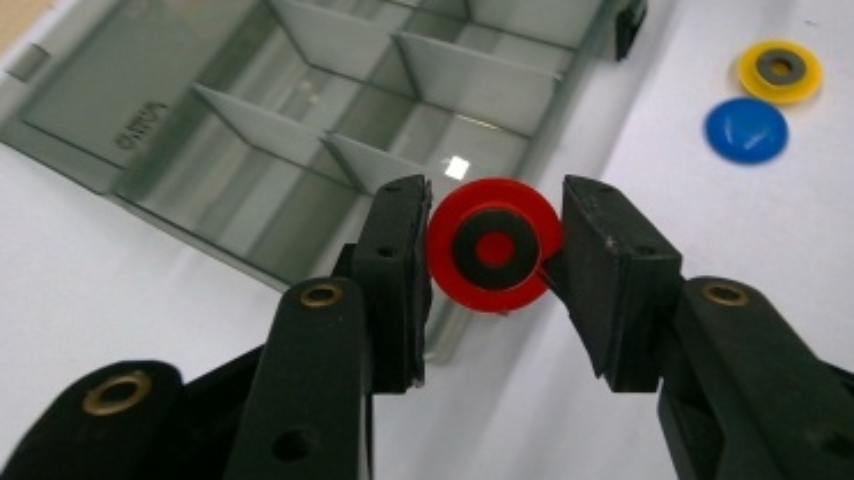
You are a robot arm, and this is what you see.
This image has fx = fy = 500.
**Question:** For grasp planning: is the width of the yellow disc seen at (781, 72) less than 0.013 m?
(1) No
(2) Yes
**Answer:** (1) No

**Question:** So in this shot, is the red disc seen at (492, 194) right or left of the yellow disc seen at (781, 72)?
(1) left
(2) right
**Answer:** (1) left

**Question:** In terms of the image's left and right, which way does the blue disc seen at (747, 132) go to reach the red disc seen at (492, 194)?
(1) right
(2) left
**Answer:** (2) left

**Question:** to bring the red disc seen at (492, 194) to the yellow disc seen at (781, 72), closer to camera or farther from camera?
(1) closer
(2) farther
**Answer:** (2) farther

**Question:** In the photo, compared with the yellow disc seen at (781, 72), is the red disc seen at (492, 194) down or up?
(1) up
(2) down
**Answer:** (2) down

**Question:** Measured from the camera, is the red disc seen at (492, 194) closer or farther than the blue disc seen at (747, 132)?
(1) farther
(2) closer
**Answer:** (2) closer

